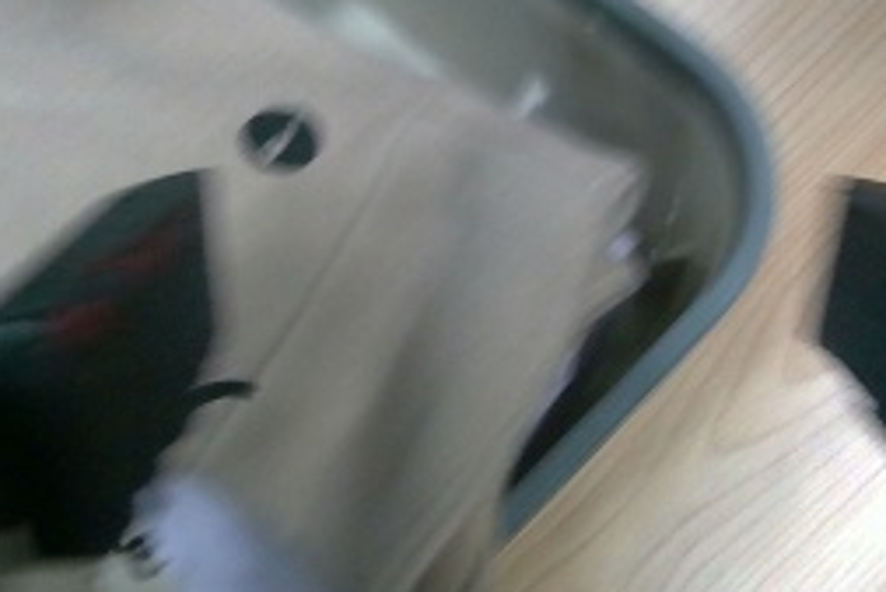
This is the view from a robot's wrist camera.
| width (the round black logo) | 0.5 inches. |
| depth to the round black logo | 5.5 inches. |
